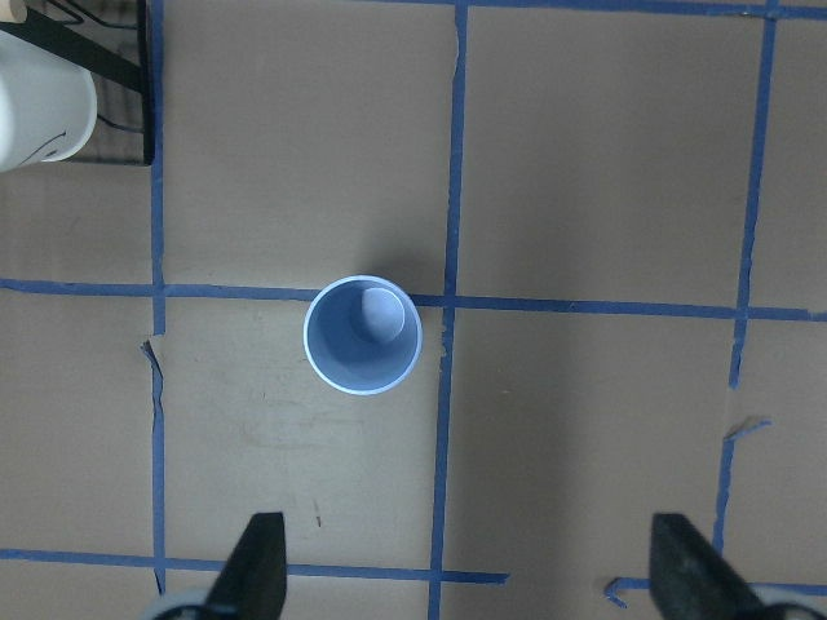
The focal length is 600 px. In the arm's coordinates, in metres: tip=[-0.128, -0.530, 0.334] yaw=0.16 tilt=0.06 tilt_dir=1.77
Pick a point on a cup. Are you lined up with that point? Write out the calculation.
Cup: at (363, 326)
Where the gripper would land: (436, 358)
Offset right in the picture: about -0.060 m
Offset up in the picture: about 0.029 m
Picture right, in the arm's axes = (cos(yaw), sin(yaw)) = (cos(0.16), sin(0.16)) = (0.987, 0.159)
Picture up, in the arm's axes = (-sin(yaw), cos(yaw)) = (-0.159, 0.987)
Move = offset right * picture right + offset up * picture up = -0.060 * (0.987, 0.159) + 0.029 * (-0.159, 0.987) = (-0.064, 0.019) m
New position = tip + move = (-0.128, -0.530) + (-0.064, 0.019) = (-0.192, -0.511) m
Distance to move = sqrt((-0.064)^2 + 0.019^2) = 0.067 m
Lined up (within 0.02 m)? 0.067 >= 0.02, so no
